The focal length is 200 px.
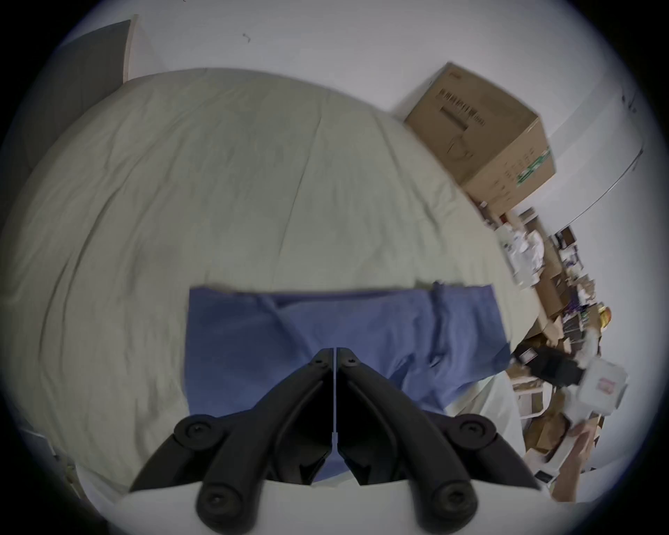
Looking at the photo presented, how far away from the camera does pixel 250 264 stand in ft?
0.59

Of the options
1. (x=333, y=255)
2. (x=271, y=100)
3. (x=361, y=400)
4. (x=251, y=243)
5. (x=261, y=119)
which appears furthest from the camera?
(x=271, y=100)

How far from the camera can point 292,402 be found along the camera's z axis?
0.200ft

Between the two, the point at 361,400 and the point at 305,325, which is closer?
the point at 361,400

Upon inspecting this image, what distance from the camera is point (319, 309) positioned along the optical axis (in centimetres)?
17.8

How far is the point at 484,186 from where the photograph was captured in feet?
2.10

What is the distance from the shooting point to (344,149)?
0.36 m

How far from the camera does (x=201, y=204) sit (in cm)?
18.3

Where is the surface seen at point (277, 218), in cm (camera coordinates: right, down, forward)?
(-6.6, -5.8, 21.8)

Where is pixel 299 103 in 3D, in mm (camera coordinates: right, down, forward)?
(-98, -461, 424)

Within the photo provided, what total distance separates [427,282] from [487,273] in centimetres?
28.2

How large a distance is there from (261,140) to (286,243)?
0.21 metres

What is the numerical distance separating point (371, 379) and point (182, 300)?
0.16 metres

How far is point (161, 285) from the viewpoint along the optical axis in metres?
0.13

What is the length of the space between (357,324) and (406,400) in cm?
12.6

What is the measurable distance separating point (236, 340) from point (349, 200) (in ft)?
0.78

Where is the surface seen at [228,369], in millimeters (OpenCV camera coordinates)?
(-82, 78, 126)

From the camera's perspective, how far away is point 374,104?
2.598 feet

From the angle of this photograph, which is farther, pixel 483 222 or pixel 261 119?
pixel 483 222

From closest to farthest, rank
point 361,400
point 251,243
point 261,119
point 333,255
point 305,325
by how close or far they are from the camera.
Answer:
1. point 361,400
2. point 305,325
3. point 251,243
4. point 333,255
5. point 261,119

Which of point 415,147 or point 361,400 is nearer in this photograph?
point 361,400

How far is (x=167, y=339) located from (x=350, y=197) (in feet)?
0.95

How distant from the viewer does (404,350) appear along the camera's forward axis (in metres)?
0.19
